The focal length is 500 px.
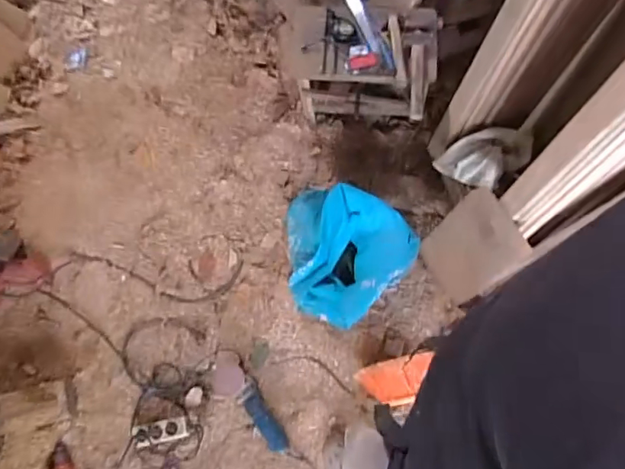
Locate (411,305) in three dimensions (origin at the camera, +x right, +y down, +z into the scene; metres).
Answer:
(0.315, 0.225, 1.549)

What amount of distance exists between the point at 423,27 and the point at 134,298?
1246 mm

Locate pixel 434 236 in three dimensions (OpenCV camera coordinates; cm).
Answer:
(35.9, 0.5, 143.9)

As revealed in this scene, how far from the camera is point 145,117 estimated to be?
1884mm

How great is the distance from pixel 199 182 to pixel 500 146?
39.95 inches

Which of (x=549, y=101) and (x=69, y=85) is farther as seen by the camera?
(x=69, y=85)

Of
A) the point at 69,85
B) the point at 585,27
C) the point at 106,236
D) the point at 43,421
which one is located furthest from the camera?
the point at 69,85

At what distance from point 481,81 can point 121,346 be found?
136.3 cm

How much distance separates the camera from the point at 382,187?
5.694 ft

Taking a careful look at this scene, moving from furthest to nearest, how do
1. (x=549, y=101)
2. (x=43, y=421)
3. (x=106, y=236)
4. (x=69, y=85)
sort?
(x=69, y=85)
(x=106, y=236)
(x=43, y=421)
(x=549, y=101)

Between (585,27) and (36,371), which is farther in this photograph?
(36,371)

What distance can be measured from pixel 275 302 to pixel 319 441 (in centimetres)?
45.0

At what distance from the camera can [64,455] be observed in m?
1.512

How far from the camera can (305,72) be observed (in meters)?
1.616

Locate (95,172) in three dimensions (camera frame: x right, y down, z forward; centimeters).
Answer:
(-76.7, -21.8, 184.3)

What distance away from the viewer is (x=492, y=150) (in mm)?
1467

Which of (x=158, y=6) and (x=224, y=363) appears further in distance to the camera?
(x=158, y=6)

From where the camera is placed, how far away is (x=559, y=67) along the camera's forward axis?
127.0 centimetres

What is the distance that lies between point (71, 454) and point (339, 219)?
106.6 centimetres

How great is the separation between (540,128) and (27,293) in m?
1.666

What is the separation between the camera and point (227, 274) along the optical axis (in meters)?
1.681

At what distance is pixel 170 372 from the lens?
5.249 feet

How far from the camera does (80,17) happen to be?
2.150 meters
